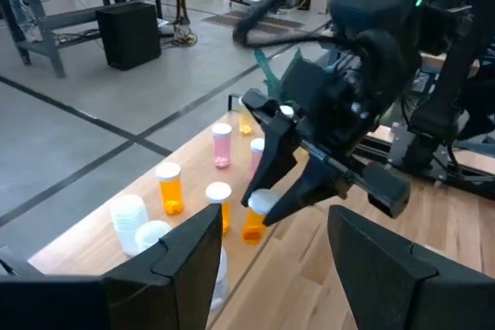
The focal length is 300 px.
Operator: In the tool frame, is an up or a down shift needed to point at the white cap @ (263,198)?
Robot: down
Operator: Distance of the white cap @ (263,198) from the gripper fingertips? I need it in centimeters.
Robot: 17.5 centimeters
